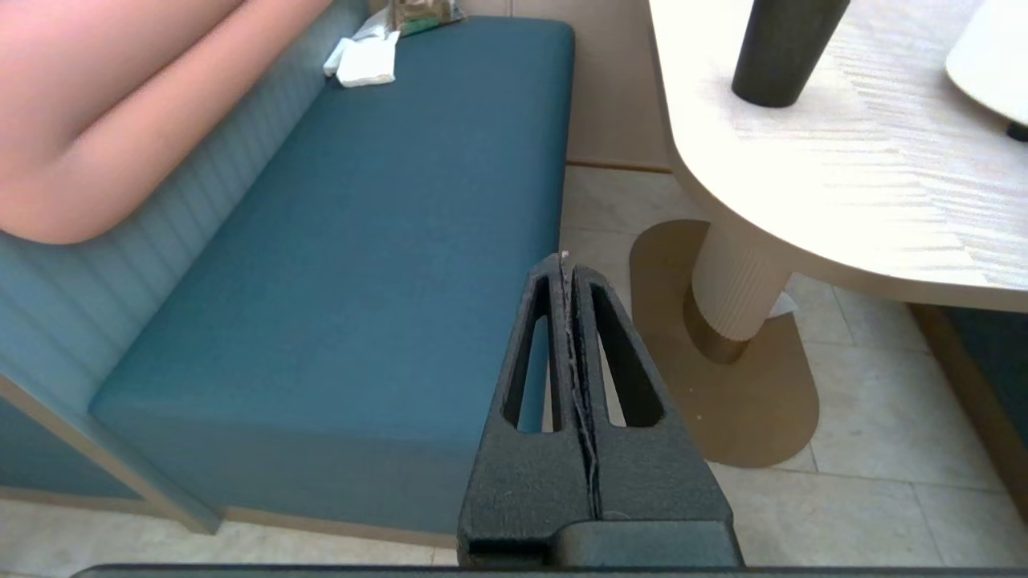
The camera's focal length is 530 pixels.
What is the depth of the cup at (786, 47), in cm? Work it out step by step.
Actual span ≈ 6.5 cm
Opposite edges: (745, 36), (820, 57)
Apparent span = √((820 − 745)² + (57 − 36)²) = 78 px
Depth = focal length × actual span ÷ apparent span = 530 × 6.5 ÷ 78 = 44.2 cm
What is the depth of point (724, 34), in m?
0.59
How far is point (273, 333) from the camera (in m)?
0.63
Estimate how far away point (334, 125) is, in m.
0.96
